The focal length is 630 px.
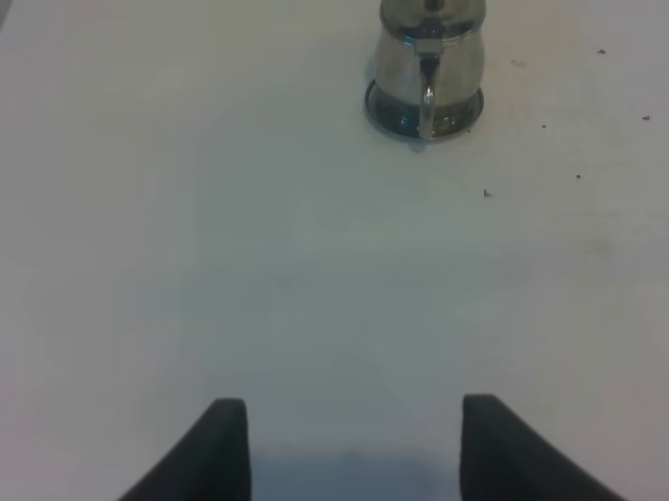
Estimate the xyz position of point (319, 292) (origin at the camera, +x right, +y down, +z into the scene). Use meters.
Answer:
(-0.009, 0.030, 0.411)

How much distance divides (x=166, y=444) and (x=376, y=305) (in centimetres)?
14.9

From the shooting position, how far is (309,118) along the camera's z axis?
19.65 inches

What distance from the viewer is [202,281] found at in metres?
0.420

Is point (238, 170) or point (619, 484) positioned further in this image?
point (238, 170)

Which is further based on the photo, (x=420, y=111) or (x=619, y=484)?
(x=420, y=111)

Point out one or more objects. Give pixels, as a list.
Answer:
- coaster (389, 108)

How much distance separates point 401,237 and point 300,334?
0.098 m

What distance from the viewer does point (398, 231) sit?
43.5 cm

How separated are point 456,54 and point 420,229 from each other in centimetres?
12.1

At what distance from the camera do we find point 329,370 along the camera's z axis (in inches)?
15.00

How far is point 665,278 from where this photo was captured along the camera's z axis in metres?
0.404

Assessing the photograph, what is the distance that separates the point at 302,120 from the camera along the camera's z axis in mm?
498

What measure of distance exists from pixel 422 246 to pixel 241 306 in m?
0.126

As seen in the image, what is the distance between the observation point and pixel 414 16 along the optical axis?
430 millimetres

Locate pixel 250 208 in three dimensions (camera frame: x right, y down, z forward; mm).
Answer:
(-59, -28, 452)

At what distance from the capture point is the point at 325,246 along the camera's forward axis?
0.431 metres
